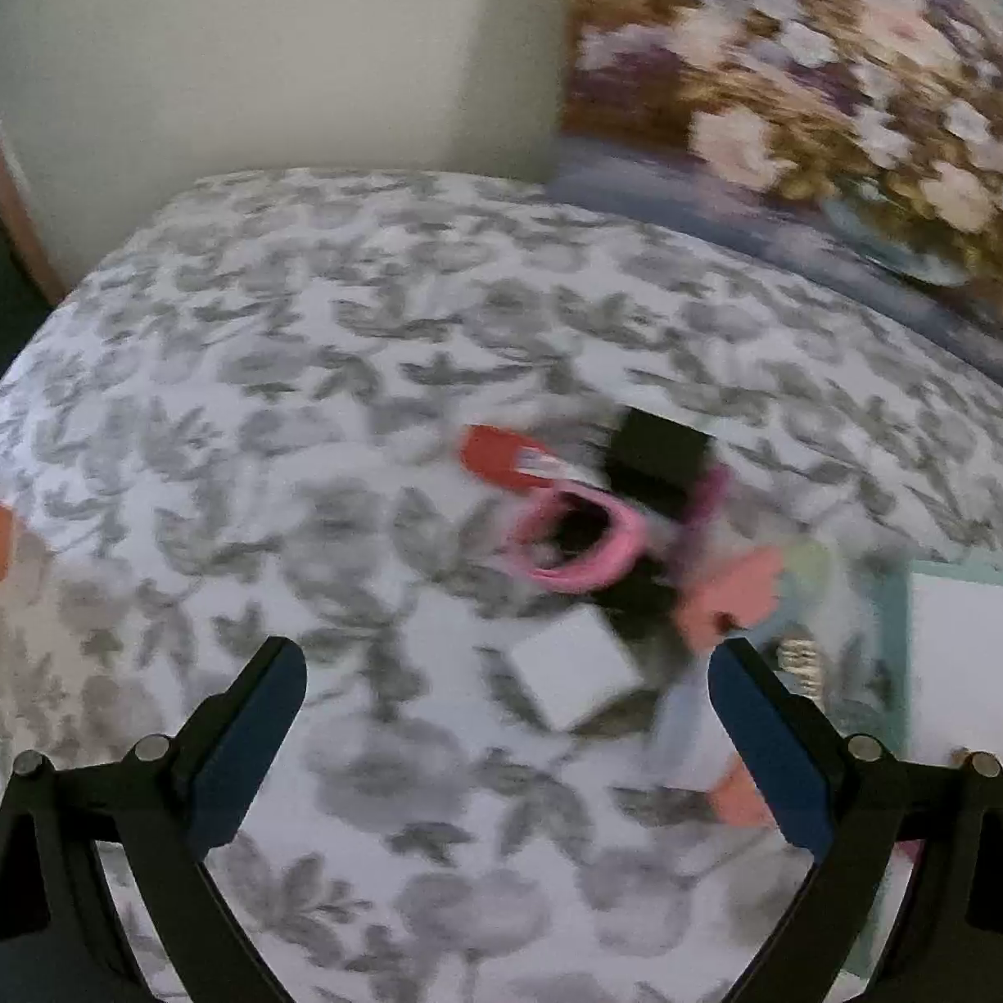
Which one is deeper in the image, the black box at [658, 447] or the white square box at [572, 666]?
black box
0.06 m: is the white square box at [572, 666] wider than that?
No
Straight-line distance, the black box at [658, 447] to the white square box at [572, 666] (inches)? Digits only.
4.5
